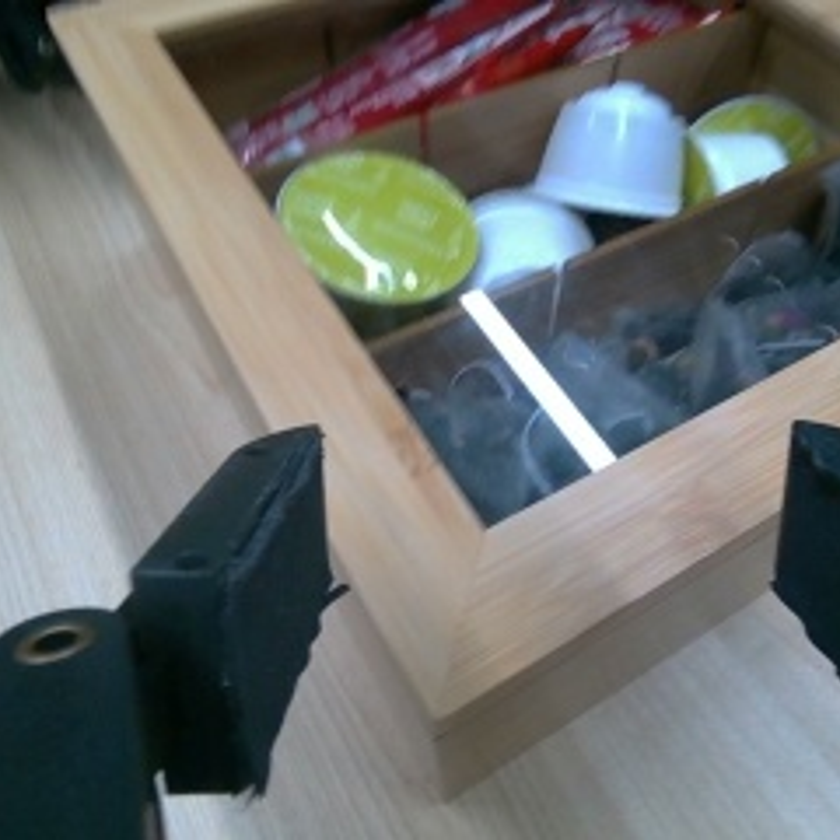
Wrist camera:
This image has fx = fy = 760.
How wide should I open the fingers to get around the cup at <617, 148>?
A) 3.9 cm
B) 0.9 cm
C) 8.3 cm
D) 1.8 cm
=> A
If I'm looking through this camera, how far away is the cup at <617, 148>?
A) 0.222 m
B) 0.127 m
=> A
